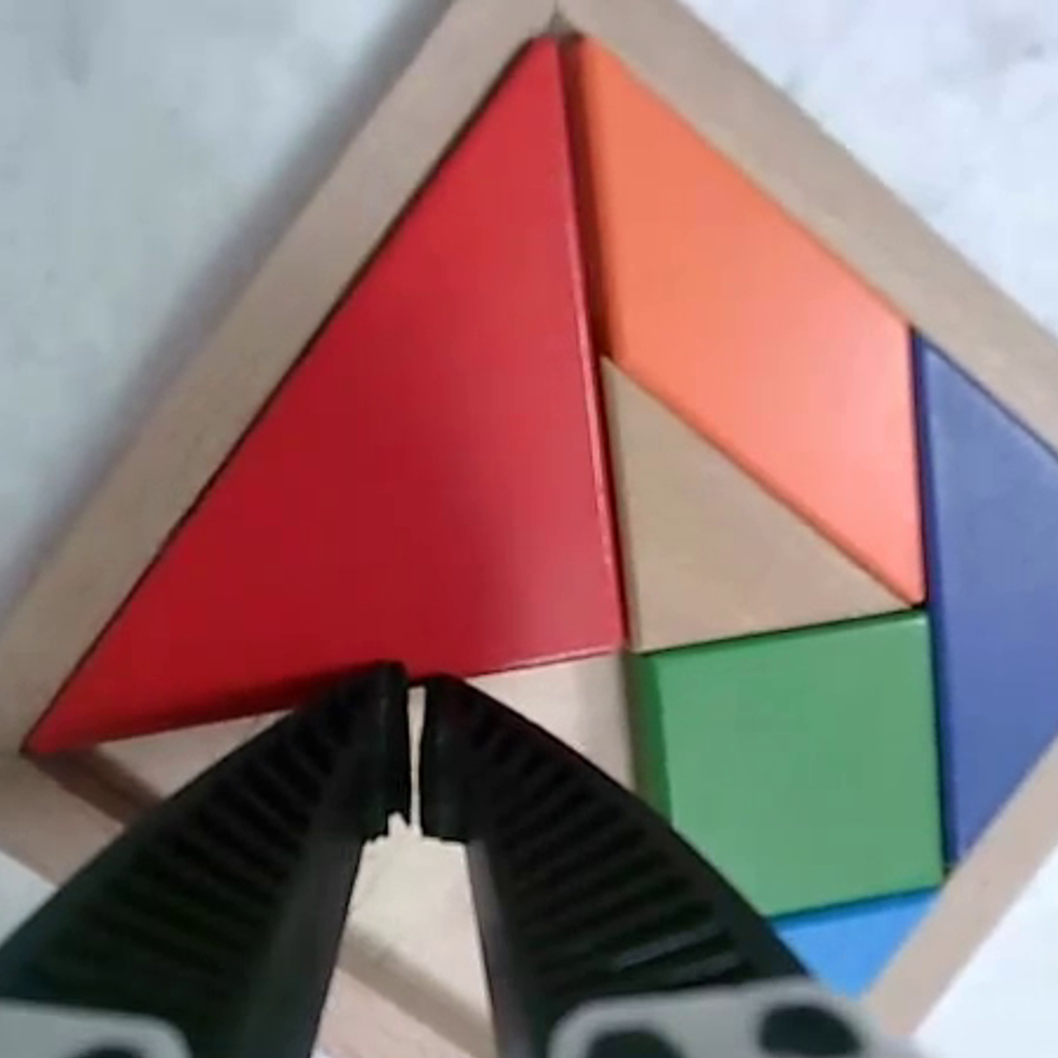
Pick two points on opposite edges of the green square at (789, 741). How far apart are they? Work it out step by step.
True span ≈ 3.5 cm
Edge pixels: (771, 633), (817, 909)
Span in pixels = sqrt((817 - 771)^2 + (909 - 633)^2) = 280 px
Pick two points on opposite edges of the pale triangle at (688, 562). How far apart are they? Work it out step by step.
True span ≈ 2.2 cm
Edge pixels: (630, 634), (754, 483)
Span in pixels = sqrt((754 - 630)^2 + (634 - 483)^2) = 195 px
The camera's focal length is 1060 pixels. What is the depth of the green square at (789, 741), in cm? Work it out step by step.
Distance = focal length * true span / span in pixels = 1060 * 3.5 / 280 = 13.2 cm
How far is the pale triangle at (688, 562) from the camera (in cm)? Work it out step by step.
Distance = focal length * true span / span in pixels = 1060 * 2.2 / 195 = 12.0 cm
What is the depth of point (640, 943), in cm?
8.5
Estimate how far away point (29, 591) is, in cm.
11.8
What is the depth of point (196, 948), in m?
0.084
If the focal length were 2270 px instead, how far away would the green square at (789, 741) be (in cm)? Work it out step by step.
Distance = focal length * true span / span in pixels = 2270 * 3.5 / 280 = 28.4 cm
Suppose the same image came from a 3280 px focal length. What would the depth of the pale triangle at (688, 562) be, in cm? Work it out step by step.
Distance = focal length * true span / span in pixels = 3280 * 2.2 / 195 = 37.0 cm
